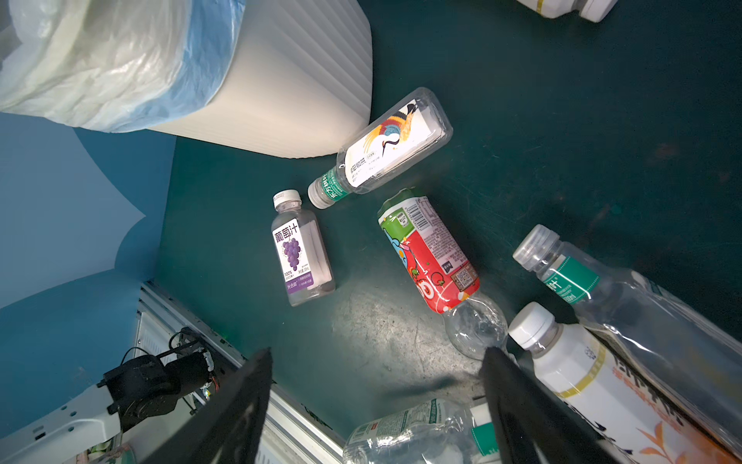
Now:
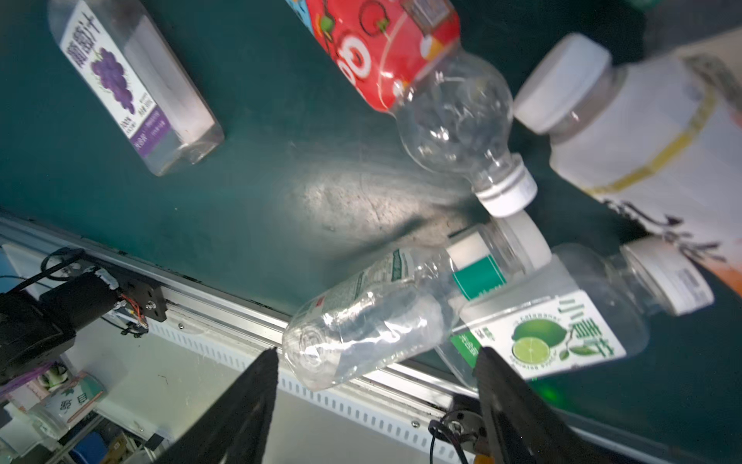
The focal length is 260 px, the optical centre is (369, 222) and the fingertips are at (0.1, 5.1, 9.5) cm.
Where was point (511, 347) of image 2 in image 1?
out of view
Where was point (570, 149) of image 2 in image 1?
[541, 363]
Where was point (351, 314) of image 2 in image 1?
[398, 441]
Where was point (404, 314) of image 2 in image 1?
[436, 454]
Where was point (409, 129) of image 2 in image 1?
[449, 326]
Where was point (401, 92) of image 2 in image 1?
[448, 311]
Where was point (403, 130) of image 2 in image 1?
[447, 326]
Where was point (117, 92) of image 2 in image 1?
[291, 258]
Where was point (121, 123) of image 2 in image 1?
[285, 273]
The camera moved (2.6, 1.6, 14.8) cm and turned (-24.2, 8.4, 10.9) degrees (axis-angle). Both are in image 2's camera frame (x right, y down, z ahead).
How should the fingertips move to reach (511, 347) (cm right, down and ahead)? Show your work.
Same point in image 1: out of view, so can't triangulate
Depth by eye: about 18.9 cm
Right of the camera: about 10.3 cm
Down from the camera: about 8.5 cm
Offset = (right, down, depth) - fingertips = (10.3, 8.5, 18.9) - (0.1, 5.1, 9.5) = (10.2, 3.4, 9.4) cm
Between the fingers? no
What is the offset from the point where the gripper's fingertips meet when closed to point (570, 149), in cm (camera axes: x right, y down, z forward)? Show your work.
Same point in image 1: (541, 363)
Lens distortion: small
With the camera's turn undone = (541, 363) rotated by (24.2, -8.4, -10.9) degrees = (487, 212)
Disparity in x = 487 - 570 = -83 px
Pixels from centre = 487 - 369 = 118 px
Depth = (focal length * move right - pixels from centre * move ahead) / disparity = (260 * 2.6 - 118 * 14.8) / (-83) = (676 - 1746.4) / (-83) = -1070.4 / (-83) = 12.9 cm
Right of the camera: about 10.0 cm
Down from the camera: about -3.4 cm
Offset = (right, down, depth) - fingertips = (10.0, -3.4, 12.9) - (0.1, 5.1, 9.5) = (9.9, -8.5, 3.4) cm
Between the fingers? no
